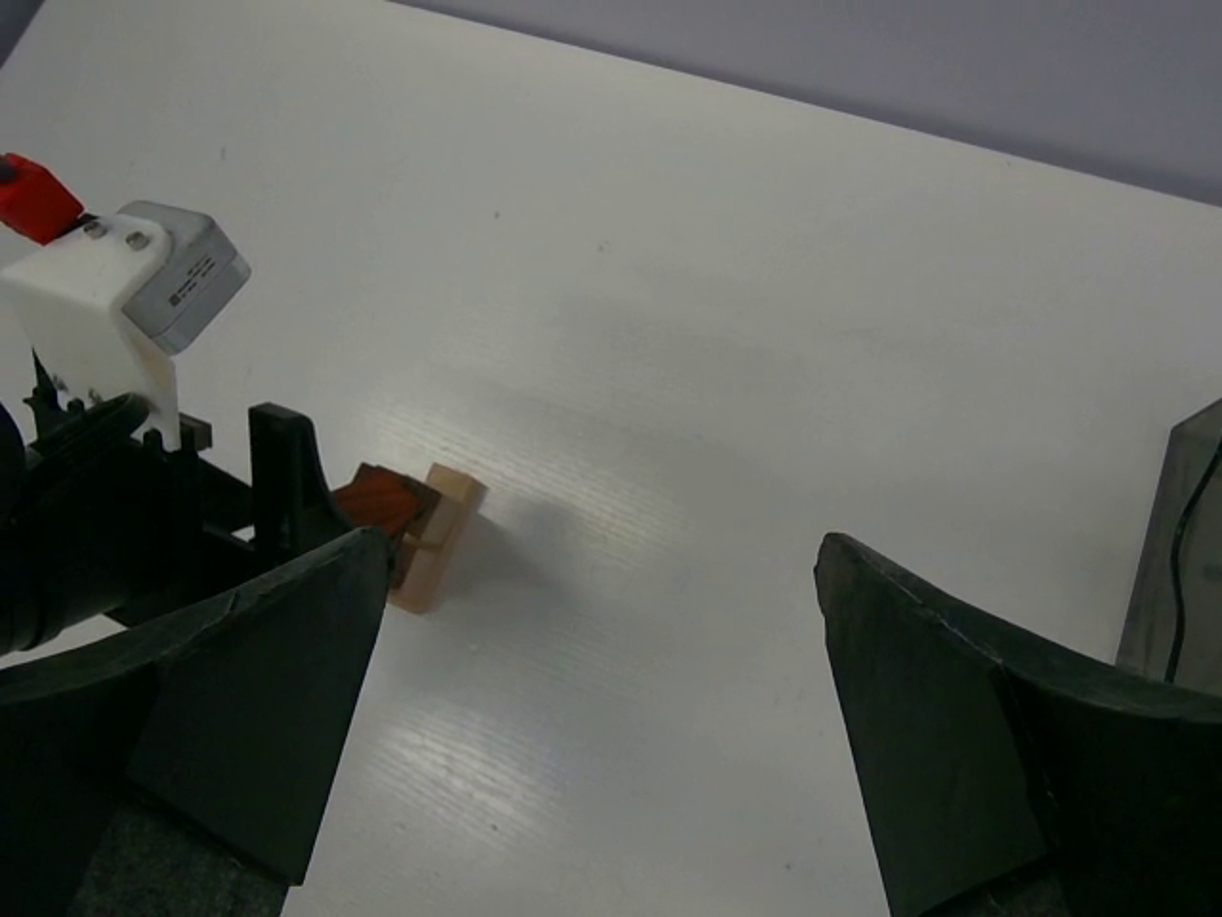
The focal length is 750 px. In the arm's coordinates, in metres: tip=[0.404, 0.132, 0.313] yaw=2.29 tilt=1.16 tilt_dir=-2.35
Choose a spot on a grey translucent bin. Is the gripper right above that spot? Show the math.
Grey translucent bin: pixel (1180, 554)
Going straight down, the gripper lands at: (707, 626)
Error right in the picture ≈ 0.243 m
Error up in the picture ≈ 0.032 m
Picture right, in the arm's axes = (cos(yaw), sin(yaw)) = (cos(2.29), sin(2.29)) = (-0.659, 0.752)
Picture up, in the arm's axes = (-sin(yaw), cos(yaw)) = (-0.752, -0.659)
Move = error right × picture right + error up × picture up = 0.243 × (-0.659, 0.752) + 0.032 × (-0.752, -0.659) = (-0.184, 0.162) m
Target = tip + move = (0.404, 0.132) + (-0.184, 0.162) = (0.220, 0.294) m
Length of the move = √((-0.184)² + 0.162²) = 0.245 m
Lined up (within 0.02 m)? 0.245 ≥ 0.02, so no
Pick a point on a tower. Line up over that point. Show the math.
Tower: pixel (424, 532)
Going straight down, the gripper lands at: (707, 626)
Error right in the picture ≈ -0.154 m
Error up in the picture ≈ 0.050 m
Picture right, in the arm's axes = (cos(yaw), sin(yaw)) = (cos(2.29), sin(2.29)) = (-0.659, 0.752)
Picture up, in the arm's axes = (-sin(yaw), cos(yaw)) = (-0.752, -0.659)
Move = error right × picture right + error up × picture up = -0.154 × (-0.659, 0.752) + 0.050 × (-0.752, -0.659) = (0.064, -0.149) m
Target = tip + move = (0.404, 0.132) + (0.064, -0.149) = (0.468, -0.017) m
Length of the move = √(0.064² + (-0.149)²) = 0.162 m
Lined up before moving (within 0.02 m)? 0.162 ≥ 0.02, so no
